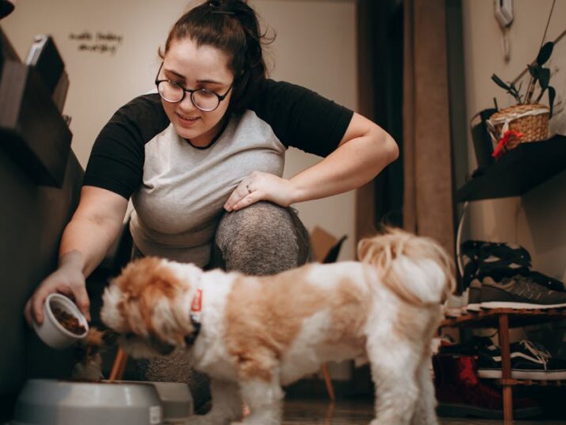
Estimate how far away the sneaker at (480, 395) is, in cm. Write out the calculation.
Edge pixels: (437, 399), (538, 404)
True span across the line of sight ~ 35.6 cm
Apparent span = sqrt((538 - 437)**2 + (404 - 399)**2) = 101 px
Focal length ~ 630 px
Distance = focal length * true span / apparent span = 630 * 35.6 / 101 = 222.1 cm
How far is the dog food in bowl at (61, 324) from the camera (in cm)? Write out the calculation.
Edge pixels: (47, 296), (80, 342)
True span across the line of sight ~ 11.1 cm
Apparent span = sqrt((80 - 47)**2 + (342 - 296)**2) = 57 px
Distance = focal length * true span / apparent span = 630 * 11.1 / 57 = 122.7 cm
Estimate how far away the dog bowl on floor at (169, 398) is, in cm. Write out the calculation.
Edge pixels: (123, 382), (186, 384)
True span across the line of sight ~ 14.3 cm
Apparent span = sqrt((186 - 123)**2 + (384 - 382)**2) = 63 px
Distance = focal length * true span / apparent span = 630 * 14.3 / 63 = 143.0 cm
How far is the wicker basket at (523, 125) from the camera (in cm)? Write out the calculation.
Edge pixels: (489, 129), (550, 112)
True span across the line of sight ~ 22.1 cm
Apparent span = sqrt((550 - 489)**2 + (129 - 112)**2) = 63 px
Distance = focal length * true span / apparent span = 630 * 22.1 / 63 = 221.0 cm
